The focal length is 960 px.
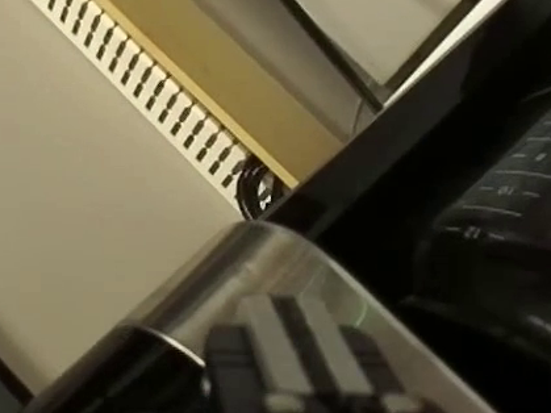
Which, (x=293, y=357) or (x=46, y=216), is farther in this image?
(x=46, y=216)

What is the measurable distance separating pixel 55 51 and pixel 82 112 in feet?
0.174

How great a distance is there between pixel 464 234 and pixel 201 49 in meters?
0.399

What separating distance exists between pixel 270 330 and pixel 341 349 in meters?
0.012

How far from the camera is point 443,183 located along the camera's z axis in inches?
13.72

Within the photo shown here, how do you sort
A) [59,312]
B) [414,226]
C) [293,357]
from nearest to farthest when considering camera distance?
[293,357] → [414,226] → [59,312]

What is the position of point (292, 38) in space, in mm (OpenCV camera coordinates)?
(10, -123, 730)

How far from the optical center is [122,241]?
0.654m

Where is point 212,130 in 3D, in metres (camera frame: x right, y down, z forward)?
(-0.044, -0.051, 0.660)

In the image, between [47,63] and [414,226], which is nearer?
[414,226]

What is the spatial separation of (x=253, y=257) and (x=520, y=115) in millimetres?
156

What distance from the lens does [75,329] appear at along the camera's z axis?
24.03 inches

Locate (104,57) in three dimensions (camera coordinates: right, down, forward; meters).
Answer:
(-0.121, -0.106, 0.679)

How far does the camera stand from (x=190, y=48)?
26.18 inches

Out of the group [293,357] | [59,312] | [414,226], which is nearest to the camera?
[293,357]

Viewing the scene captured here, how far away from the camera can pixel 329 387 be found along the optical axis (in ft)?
0.460

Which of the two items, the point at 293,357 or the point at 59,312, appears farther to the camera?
the point at 59,312

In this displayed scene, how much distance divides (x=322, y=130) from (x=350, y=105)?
49 millimetres

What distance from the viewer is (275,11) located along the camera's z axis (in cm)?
73.7

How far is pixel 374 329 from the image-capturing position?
0.237m

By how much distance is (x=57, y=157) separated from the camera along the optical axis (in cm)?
66.1

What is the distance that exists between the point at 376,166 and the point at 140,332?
134 millimetres

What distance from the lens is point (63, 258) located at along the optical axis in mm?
630
